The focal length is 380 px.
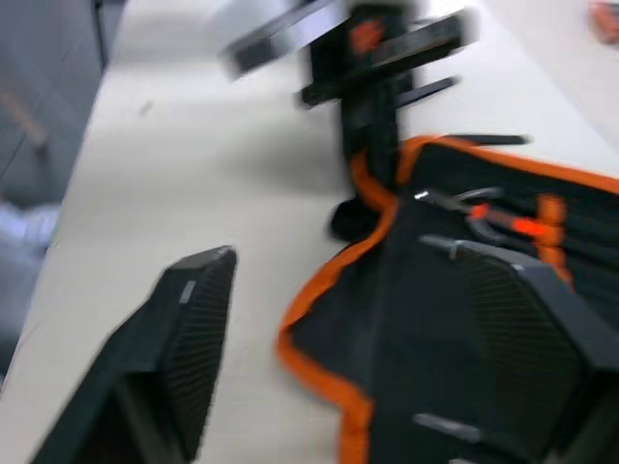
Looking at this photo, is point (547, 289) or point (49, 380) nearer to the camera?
point (547, 289)

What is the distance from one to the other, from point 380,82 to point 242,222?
0.103 m

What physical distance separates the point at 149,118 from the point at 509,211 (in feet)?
0.795

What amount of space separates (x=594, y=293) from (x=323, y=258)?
0.477 ft

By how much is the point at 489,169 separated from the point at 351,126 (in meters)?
0.102

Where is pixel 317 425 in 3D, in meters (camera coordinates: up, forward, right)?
(-0.078, 0.152, 0.003)

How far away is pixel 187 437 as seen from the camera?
0.221 ft

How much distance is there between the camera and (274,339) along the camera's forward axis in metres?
0.172

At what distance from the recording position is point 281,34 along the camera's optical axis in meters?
0.156

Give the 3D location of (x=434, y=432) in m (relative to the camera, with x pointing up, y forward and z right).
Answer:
(-0.082, 0.153, 0.051)

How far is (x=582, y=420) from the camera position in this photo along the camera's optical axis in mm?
61

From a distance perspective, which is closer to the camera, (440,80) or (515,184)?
(515,184)

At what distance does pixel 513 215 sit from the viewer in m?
0.226

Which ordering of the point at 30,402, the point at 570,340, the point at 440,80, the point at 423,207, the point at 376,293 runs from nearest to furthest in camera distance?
the point at 570,340
the point at 30,402
the point at 376,293
the point at 423,207
the point at 440,80

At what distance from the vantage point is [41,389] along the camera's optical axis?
148mm

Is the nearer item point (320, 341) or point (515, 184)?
point (320, 341)

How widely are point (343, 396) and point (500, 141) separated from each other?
0.235 m

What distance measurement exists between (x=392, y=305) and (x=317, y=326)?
1.55 inches

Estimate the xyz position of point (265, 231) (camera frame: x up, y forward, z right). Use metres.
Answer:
(0.000, 0.210, -0.024)

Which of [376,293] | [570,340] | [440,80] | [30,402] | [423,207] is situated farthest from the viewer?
[440,80]

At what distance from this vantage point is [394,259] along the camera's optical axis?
7.98 inches

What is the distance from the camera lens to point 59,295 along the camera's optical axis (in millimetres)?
173

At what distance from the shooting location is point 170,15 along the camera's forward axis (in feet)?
1.171
